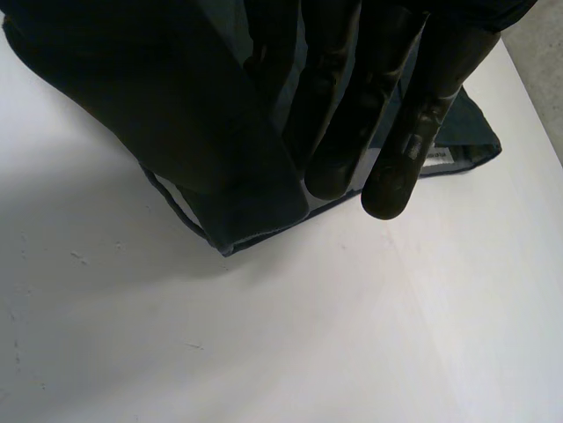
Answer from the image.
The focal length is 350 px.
If you stretched a string from the point at (132, 339) straight to the point at (464, 341), how long would it be?
(a) 531 mm
(b) 170 mm
(c) 248 mm
(d) 363 mm
c
am i right that the point at (484, 75) is further from camera than the point at (208, 393)
(a) Yes
(b) No
a
If you measured straight from the point at (440, 196) to the point at (208, 393) with a ruler, what would you get?
(a) 468 mm
(b) 81 mm
(c) 261 mm
(d) 146 mm
c
Tell me: the point at (132, 339) or the point at (464, 341), which is nearer the camera?
(a) the point at (464, 341)
(b) the point at (132, 339)
b
Check whether the distance from the camera to the point at (440, 196) exceeds 140 mm.
(a) No
(b) Yes
b
Based on this photo, what's the distance between the point at (161, 269) and the point at (135, 321)?
(a) 54 mm
(b) 25 mm
(c) 12 mm
b
How far does the camera sit from the point at (161, 269)?
(a) 163 mm
(b) 41 mm
(c) 326 mm
(d) 82 mm
a
So is the point at (135, 321) further from the camera than 300 mm, would you say?
(a) No
(b) Yes
a
